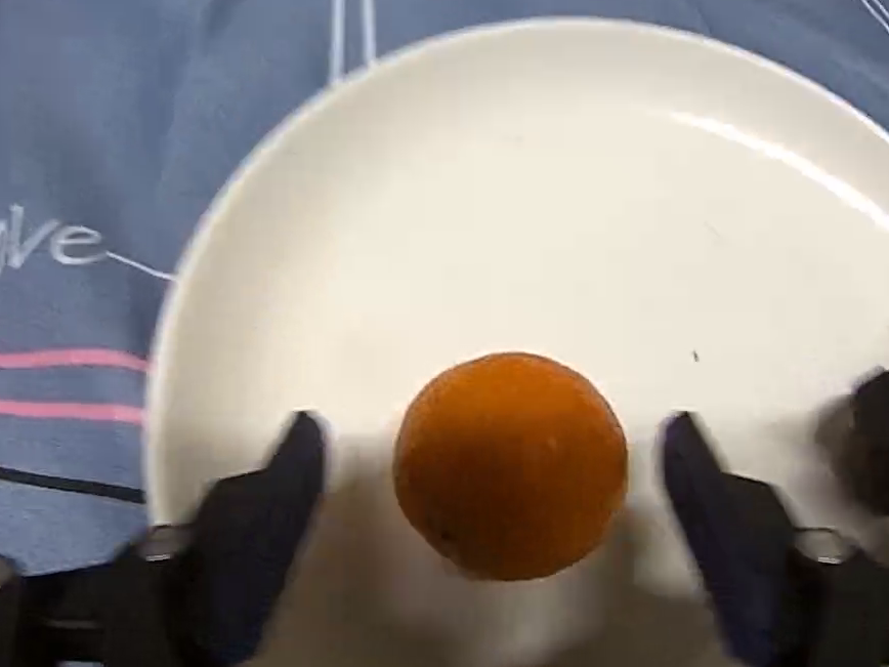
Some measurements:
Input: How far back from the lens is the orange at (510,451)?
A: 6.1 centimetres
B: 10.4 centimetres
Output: B: 10.4 centimetres
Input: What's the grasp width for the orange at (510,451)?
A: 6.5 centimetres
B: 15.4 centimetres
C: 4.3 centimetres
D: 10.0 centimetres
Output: C: 4.3 centimetres
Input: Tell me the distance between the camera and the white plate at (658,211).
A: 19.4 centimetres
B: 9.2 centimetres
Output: A: 19.4 centimetres
